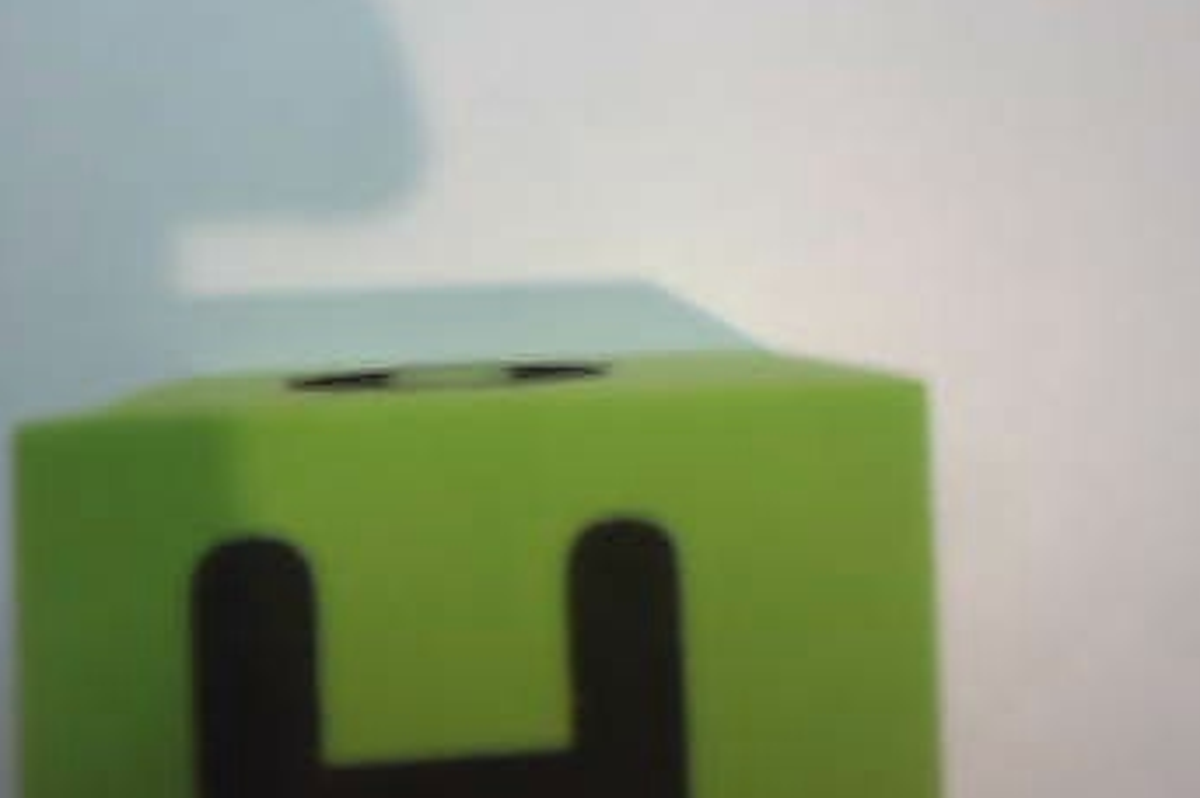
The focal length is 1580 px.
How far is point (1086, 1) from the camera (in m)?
0.142
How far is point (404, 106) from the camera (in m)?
0.136
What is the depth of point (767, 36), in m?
0.139
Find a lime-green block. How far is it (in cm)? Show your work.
Position in the image: (477, 729)
Edges: (21, 743), (938, 727)
Apparent span = sqrt((938 - 21)**2 + (743 - 727)**2) = 917 px
Actual span ~ 4.6 cm
Distance from the camera = focal length * actual span / apparent span = 1580 * 4.6 / 917 = 7.9 cm
